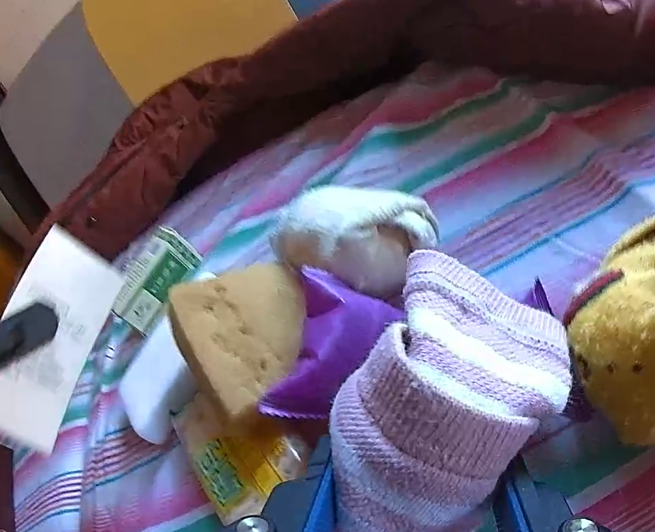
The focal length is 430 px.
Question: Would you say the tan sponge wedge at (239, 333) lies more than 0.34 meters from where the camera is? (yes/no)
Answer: No.

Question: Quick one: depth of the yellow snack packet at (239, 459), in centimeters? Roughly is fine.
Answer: 16 centimeters.

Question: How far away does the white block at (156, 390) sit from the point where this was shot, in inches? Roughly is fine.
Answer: 8 inches.

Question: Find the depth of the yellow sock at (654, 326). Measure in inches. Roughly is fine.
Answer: 3 inches.

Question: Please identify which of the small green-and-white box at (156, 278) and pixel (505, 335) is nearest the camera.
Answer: Pixel (505, 335).

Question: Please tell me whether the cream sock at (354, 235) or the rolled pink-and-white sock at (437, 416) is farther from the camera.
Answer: The cream sock.

